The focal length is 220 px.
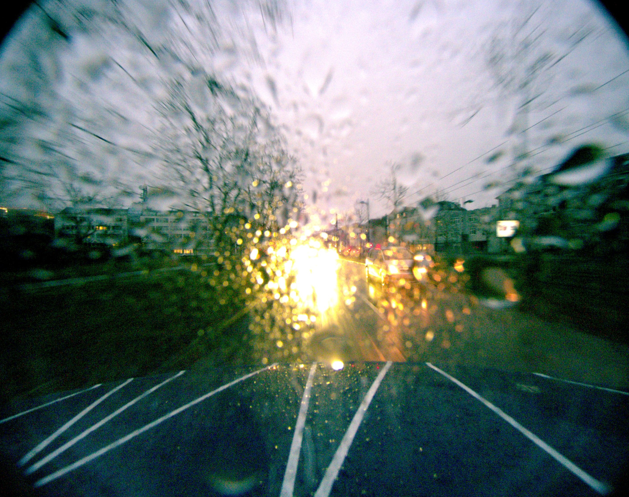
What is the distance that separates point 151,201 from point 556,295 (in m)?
16.6

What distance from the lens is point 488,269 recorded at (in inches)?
552

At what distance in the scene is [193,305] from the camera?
6.50 m

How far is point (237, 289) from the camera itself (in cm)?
884

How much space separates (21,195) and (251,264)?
733 inches

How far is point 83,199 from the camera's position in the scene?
29708 mm

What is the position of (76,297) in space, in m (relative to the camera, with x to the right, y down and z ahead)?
(-8.60, 1.66, 7.96)

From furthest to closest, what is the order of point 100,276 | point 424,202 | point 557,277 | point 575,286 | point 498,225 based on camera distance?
point 498,225 → point 424,202 → point 100,276 → point 557,277 → point 575,286

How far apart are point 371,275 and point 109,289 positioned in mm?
11475

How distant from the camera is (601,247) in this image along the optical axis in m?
23.8

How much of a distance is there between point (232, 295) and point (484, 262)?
20939mm

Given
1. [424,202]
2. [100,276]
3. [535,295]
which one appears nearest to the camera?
[535,295]

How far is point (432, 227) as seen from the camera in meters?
69.1

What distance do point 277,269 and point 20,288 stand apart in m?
12.6

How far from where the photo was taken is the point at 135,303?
265 inches

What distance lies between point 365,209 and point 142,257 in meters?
44.2

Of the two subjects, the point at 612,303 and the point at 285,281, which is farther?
the point at 285,281

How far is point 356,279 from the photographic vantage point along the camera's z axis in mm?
11676

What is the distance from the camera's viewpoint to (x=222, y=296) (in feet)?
25.1

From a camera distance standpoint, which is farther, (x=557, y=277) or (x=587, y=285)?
(x=557, y=277)

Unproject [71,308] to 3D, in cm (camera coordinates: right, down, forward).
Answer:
(-692, 162, 626)

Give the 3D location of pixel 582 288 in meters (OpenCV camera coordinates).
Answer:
(9.01, 1.27, 7.47)

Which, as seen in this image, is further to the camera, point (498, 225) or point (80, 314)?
point (498, 225)
